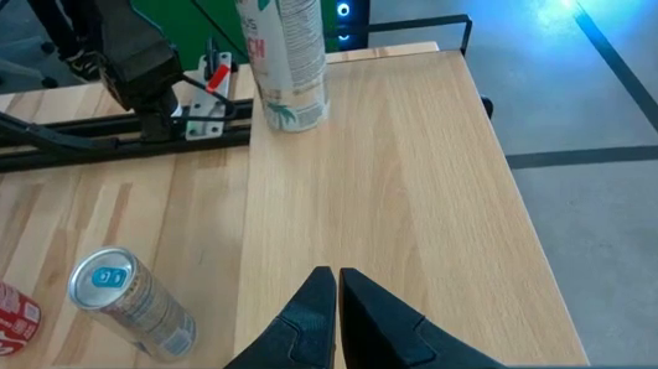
1. Check the distance from my fingertips to the white canned beverage seen at x=115, y=290. Answer in centimetres. Answer in JSON.
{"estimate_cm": 24}
